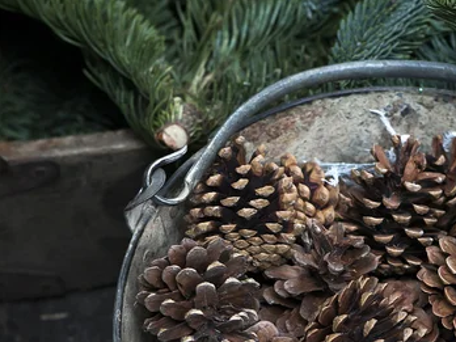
In this picture, how far from the camera is the open pine cone seen at (260, 203)? Round it. -> 69 centimetres
Estimate how far from the lens the surface at (140, 71) is. Round it. -> 76 centimetres
Tell me if the surface at (438, 118) is beyond 48 centimetres from the camera. -> Yes
